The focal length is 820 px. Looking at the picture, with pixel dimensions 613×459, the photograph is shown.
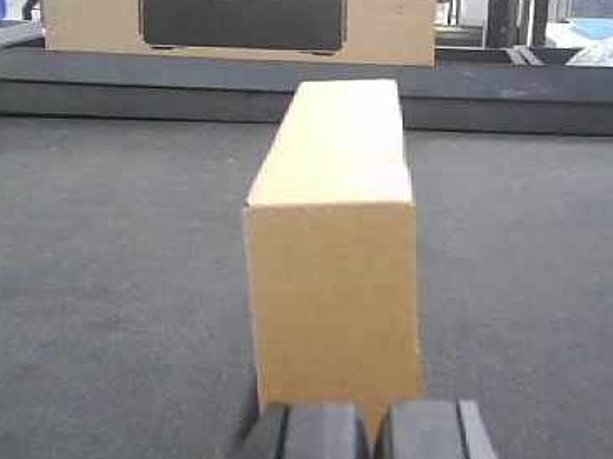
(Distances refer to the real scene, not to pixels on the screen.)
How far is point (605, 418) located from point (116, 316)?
286 mm

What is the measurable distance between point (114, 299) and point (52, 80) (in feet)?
1.76

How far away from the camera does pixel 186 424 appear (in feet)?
1.32

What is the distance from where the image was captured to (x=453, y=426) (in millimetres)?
108

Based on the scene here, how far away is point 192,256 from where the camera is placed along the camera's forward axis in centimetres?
59.8

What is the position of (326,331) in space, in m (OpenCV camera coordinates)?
(0.006, 0.030, 0.246)

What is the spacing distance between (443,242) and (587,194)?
0.657ft

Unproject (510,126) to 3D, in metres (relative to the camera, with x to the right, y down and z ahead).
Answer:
(0.241, -0.123, 0.970)

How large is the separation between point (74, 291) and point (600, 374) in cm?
32.6

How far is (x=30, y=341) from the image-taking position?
48.0cm

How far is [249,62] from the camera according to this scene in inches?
37.68

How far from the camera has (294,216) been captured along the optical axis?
23.5 centimetres

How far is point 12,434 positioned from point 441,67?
2.249 feet

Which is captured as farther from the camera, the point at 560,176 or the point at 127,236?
the point at 560,176

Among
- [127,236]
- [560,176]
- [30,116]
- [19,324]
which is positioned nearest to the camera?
[19,324]

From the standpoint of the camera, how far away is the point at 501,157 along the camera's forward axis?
2.841ft

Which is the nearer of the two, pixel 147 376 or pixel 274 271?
pixel 274 271

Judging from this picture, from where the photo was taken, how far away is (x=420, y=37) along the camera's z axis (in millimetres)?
968

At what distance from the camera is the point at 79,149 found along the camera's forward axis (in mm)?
876

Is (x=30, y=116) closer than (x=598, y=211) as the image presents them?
No

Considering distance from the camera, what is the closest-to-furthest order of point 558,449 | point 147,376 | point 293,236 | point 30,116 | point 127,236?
point 293,236 < point 558,449 < point 147,376 < point 127,236 < point 30,116

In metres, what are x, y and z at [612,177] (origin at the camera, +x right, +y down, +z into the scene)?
(0.301, -0.051, 0.802)

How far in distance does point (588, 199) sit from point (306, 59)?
1.287 feet
